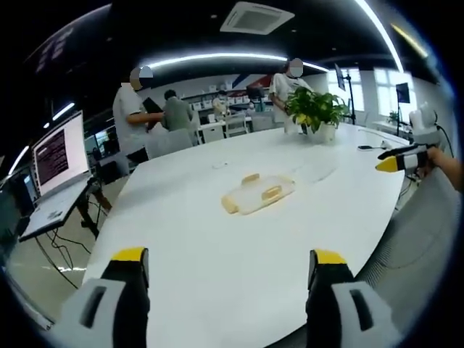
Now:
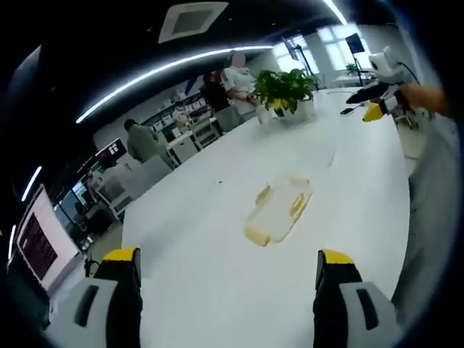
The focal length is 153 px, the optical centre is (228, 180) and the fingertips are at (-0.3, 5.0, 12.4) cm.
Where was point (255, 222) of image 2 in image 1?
[232, 195]
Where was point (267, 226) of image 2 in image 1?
[239, 200]
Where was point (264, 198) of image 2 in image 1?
[251, 182]
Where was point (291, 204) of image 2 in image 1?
[266, 189]
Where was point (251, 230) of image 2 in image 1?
[225, 199]
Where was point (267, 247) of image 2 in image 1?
[233, 215]
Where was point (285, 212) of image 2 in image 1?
[258, 194]
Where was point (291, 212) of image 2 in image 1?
[264, 196]
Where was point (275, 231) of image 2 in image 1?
[244, 206]
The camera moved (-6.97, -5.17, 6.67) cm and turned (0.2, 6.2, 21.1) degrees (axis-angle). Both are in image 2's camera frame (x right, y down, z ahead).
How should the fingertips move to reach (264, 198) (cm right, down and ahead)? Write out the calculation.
Same point in image 1: (251, 182)
Lens distortion: small
With the camera's turn undone = (251, 182) rotated by (-0.2, -6.2, -21.1) degrees = (234, 177)
Shift in x = 234 - 264 = -30 px
Pixels from centre = 234 - 228 = 6 px
Depth = (focal length · move right - pixels from centre · move ahead) / shift = (153 · (-6.97) - 6 · 6.67) / (-30) = (-1066.41 - 40.02) / (-30) = -1106.43 / (-30) = 36.9 cm
Right of the camera ≈ 8.9 cm
Down from the camera ≈ 4.5 cm
Offset = (right, down, depth) - fingertips = (8.9, 4.5, 36.9) - (-0.3, 5.0, 12.4) = (9.2, -0.5, 24.5) cm
Between the fingers? no
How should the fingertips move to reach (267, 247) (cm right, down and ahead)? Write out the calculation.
Same point in image 1: (233, 215)
Lens distortion: too large to triangulate
Depth ≈ 26.7 cm
Right of the camera ≈ 7.5 cm
Down from the camera ≈ 13.0 cm
Offset = (right, down, depth) - fingertips = (7.5, 13.0, 26.7) - (-0.3, 5.0, 12.4) = (7.8, 8.0, 14.3) cm
Between the fingers? no
